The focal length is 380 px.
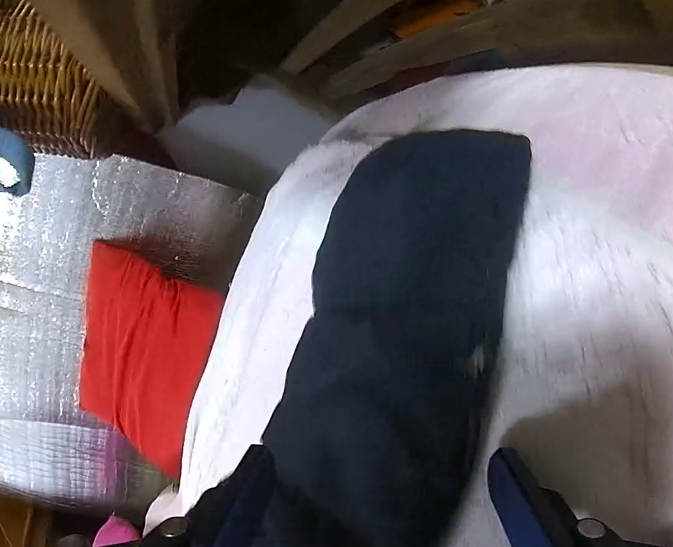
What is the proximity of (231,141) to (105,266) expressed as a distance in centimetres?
37.1

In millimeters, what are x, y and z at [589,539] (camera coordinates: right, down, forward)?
(50, 51, 50)

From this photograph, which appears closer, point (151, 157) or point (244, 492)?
point (244, 492)

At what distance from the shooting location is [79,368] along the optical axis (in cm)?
75.5

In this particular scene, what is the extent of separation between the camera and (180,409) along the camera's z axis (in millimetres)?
668

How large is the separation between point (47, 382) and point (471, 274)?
991mm

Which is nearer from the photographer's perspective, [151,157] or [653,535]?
[653,535]

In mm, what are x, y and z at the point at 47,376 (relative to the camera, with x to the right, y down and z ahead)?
(-717, 203, 720)

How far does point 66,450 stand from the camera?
2.497 feet

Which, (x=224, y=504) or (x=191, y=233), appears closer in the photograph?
(x=224, y=504)

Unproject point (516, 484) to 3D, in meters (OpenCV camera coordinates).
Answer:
(0.044, 0.050, 0.076)

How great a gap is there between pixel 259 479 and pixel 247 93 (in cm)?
81.1

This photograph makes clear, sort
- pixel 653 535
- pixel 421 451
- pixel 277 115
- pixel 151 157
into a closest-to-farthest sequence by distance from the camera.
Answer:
pixel 653 535 → pixel 421 451 → pixel 151 157 → pixel 277 115

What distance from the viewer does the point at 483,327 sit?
0.13 metres

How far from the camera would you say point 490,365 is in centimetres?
13.1

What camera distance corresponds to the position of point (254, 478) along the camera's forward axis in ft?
0.29

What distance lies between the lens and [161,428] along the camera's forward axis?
0.70 m

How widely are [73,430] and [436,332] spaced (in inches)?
40.41

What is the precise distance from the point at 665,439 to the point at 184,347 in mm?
708

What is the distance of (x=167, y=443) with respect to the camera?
693 mm

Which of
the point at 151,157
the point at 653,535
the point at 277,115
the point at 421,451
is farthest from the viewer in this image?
the point at 277,115

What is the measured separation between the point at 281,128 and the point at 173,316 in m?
0.46

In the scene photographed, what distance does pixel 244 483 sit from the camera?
0.08 m
